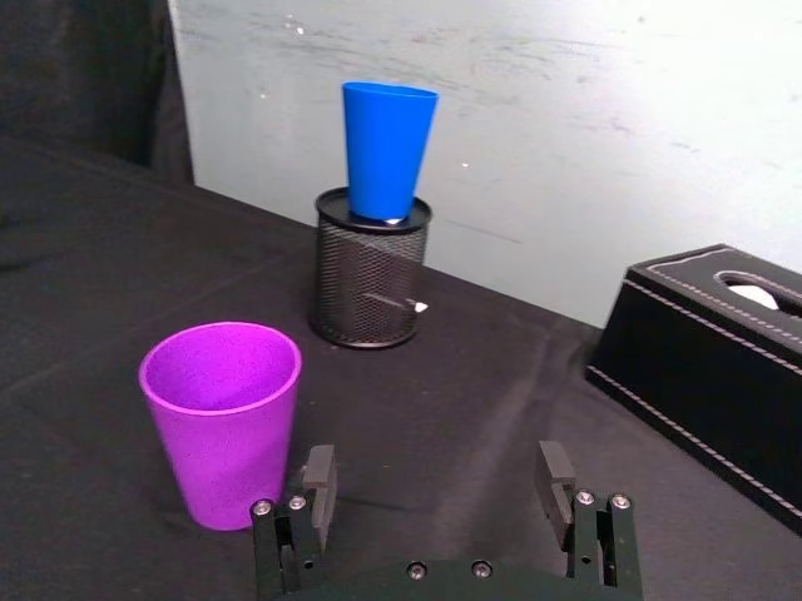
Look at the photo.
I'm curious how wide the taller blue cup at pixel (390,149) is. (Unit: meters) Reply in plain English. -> The taller blue cup at pixel (390,149) is approximately 0.052 m in width.
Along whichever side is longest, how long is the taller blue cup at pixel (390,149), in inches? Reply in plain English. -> The overall length of the taller blue cup at pixel (390,149) works out to 3.8 in.
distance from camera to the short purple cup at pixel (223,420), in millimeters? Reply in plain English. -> The range from the camera to the short purple cup at pixel (223,420) is 179 mm.
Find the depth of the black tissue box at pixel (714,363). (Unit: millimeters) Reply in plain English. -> The black tissue box at pixel (714,363) has a depth from the camera of 290 mm.
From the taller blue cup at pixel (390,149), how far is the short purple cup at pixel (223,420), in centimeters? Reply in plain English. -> The vector from the taller blue cup at pixel (390,149) to the short purple cup at pixel (223,420) has a length of 20.0 cm.
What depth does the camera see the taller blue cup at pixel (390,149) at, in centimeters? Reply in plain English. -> The distance from the camera to the taller blue cup at pixel (390,149) is 31.0 cm.
